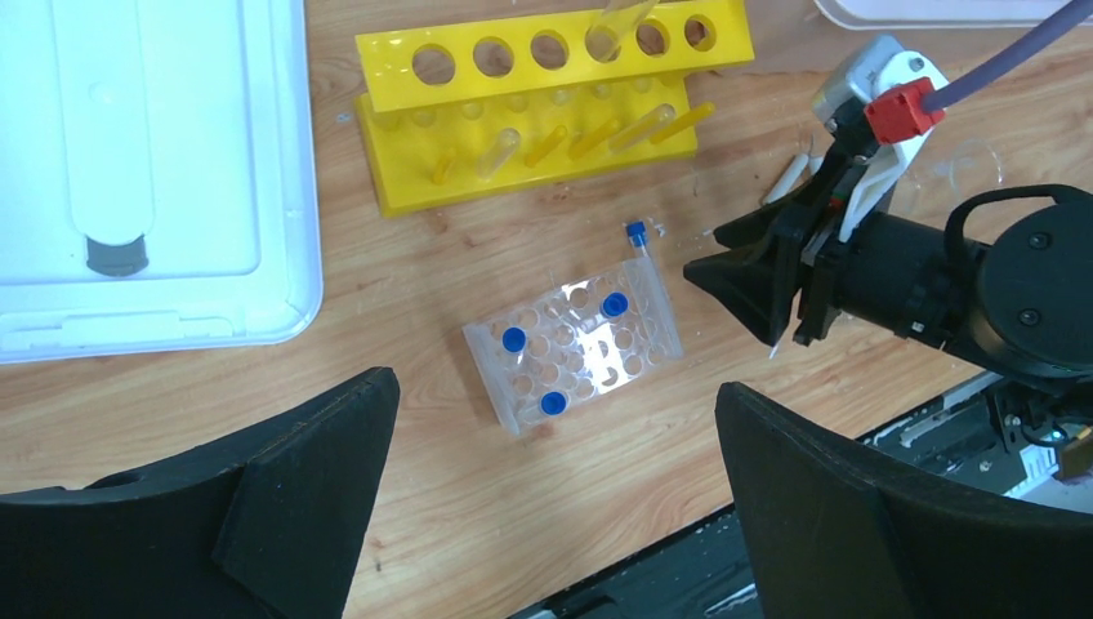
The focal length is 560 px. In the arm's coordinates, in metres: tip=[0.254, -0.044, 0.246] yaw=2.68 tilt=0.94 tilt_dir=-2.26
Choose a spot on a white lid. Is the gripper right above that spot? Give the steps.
White lid: pixel (157, 157)
Where the gripper would land: (454, 352)
Gap right in the image ≈ -0.175 m
Gap up in the image ≈ 0.112 m
Image right, in the arm's axes = (cos(yaw), sin(yaw)) = (cos(2.68), sin(2.68)) = (-0.895, 0.445)
Image up, in the arm's axes = (-sin(yaw), cos(yaw)) = (-0.445, -0.895)
Move = gap right · image right + gap up · image up = -0.175 · (-0.895, 0.445) + 0.112 · (-0.445, -0.895) = (0.107, -0.178) m
New position = tip + move = (0.254, -0.044) + (0.107, -0.178) = (0.361, -0.222) m
Length of the move = √(0.107² + (-0.178)²) = 0.208 m
Lined up (within 0.02 m)? 0.208 ≥ 0.02, so no
